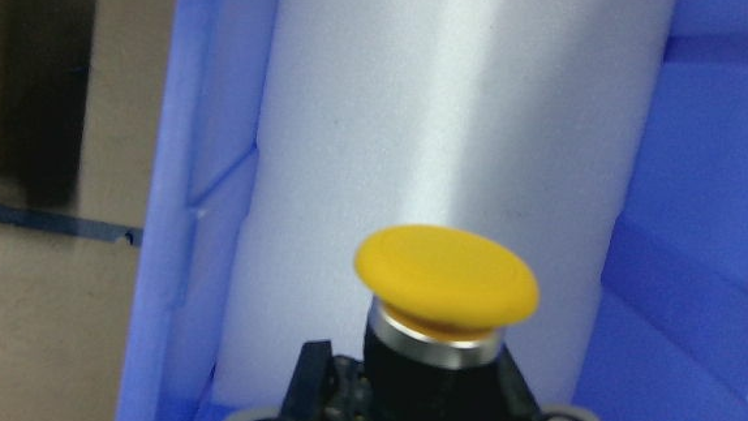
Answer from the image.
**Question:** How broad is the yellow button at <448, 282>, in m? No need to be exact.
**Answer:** 0.04 m

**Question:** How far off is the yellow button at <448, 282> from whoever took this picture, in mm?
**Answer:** 129 mm

